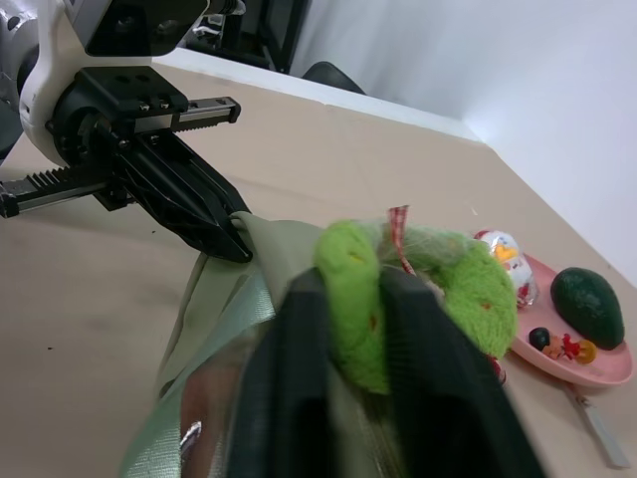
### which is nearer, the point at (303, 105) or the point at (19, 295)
point at (19, 295)

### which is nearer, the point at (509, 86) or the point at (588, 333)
point at (588, 333)

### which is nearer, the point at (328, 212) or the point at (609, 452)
point at (609, 452)

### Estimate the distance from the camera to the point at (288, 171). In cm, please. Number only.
49.0

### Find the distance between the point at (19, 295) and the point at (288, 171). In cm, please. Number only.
31.3

